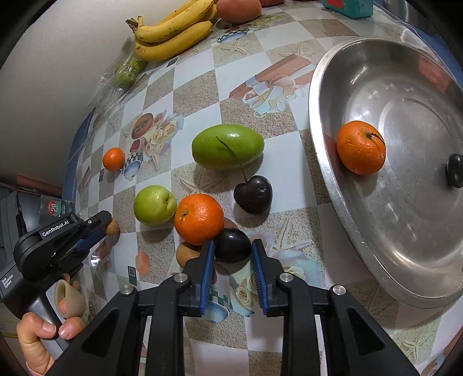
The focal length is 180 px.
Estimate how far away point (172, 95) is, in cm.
20.1
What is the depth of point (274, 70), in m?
0.142
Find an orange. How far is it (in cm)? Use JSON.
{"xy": [360, 146], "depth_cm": 8.0}
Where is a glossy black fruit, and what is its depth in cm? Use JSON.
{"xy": [232, 243], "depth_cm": 12.0}
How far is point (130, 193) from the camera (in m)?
0.209
